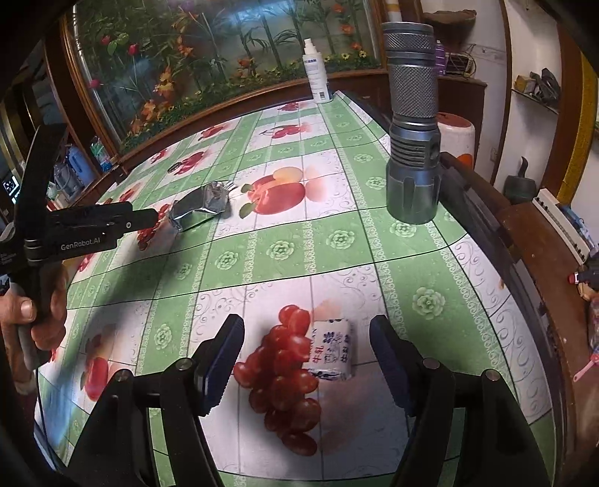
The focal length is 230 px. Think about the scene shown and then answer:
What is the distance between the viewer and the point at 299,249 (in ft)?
0.596

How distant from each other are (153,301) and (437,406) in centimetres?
22.8

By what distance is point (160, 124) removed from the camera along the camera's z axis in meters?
1.015

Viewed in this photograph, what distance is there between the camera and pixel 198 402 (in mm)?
60

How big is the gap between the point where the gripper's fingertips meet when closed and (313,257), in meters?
0.059

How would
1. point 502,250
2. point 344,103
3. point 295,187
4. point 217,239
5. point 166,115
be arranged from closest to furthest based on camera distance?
point 502,250 → point 217,239 → point 295,187 → point 344,103 → point 166,115

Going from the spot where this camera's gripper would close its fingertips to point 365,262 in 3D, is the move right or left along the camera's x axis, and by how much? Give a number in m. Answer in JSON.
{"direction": "right", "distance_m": 0.041}

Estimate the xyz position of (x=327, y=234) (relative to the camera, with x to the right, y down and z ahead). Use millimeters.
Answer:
(18, -19, 186)

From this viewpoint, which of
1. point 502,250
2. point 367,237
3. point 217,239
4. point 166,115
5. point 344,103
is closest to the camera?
point 502,250

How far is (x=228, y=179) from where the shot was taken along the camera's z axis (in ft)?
0.953

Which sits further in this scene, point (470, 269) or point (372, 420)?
point (470, 269)

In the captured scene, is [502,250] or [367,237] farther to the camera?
[367,237]

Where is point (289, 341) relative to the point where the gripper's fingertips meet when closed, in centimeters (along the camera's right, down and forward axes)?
(-1.1, 1.5, 0.7)

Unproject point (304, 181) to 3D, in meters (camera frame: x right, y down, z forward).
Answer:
(-0.002, -0.084, 0.243)

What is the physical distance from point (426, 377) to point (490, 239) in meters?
0.125

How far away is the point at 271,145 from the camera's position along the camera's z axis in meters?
0.331

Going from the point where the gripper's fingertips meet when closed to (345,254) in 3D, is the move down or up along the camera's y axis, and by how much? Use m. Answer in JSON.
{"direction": "up", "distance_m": 0.039}

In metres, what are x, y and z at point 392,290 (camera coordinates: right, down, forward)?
(0.057, 0.021, 0.142)

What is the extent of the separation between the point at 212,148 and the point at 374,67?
1111 mm

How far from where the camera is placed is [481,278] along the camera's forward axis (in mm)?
112

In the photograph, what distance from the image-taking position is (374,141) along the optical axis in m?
0.274

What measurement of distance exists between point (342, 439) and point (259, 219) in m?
0.192

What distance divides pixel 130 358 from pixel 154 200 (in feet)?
0.913

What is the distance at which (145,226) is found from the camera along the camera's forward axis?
17.3 cm

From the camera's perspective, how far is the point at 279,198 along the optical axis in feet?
0.761

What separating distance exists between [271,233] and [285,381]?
12.4 centimetres
